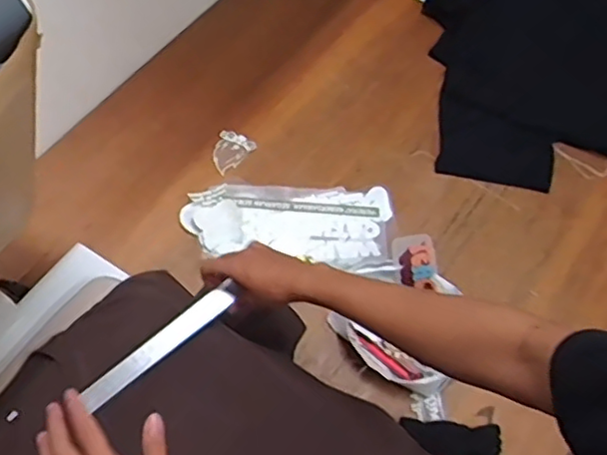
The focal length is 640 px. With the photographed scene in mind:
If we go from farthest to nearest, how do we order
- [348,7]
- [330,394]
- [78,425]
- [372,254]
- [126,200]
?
[348,7] → [126,200] → [372,254] → [330,394] → [78,425]

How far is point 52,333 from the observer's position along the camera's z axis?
78.0cm

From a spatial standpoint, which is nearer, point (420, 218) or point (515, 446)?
point (515, 446)

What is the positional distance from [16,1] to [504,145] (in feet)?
2.885

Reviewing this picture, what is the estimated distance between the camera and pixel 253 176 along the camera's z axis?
3.434 ft

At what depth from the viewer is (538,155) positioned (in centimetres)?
111.1

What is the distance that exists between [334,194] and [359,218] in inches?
2.18

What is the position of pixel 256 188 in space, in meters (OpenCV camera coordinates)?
(-0.075, -0.062, 1.002)

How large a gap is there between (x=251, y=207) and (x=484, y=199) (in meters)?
0.378

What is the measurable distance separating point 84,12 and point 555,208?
812mm

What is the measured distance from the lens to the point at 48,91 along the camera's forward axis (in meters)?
0.969

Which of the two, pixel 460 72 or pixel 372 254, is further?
pixel 460 72

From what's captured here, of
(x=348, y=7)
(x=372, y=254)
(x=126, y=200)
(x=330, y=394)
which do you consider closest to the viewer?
(x=330, y=394)

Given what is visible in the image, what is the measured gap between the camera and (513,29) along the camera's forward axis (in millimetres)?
1176

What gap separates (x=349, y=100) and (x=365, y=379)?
20.01 inches

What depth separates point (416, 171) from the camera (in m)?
1.075

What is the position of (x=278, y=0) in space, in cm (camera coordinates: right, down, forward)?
(-5.1, -45.7, 127.7)

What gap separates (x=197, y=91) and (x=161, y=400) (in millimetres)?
583

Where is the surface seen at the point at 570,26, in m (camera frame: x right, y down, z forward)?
(0.450, -0.339, 1.078)

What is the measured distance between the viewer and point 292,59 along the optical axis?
48.15 inches

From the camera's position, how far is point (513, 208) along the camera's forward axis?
1041mm

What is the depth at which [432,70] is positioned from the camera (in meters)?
1.168

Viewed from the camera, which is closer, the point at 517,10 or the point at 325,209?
the point at 325,209
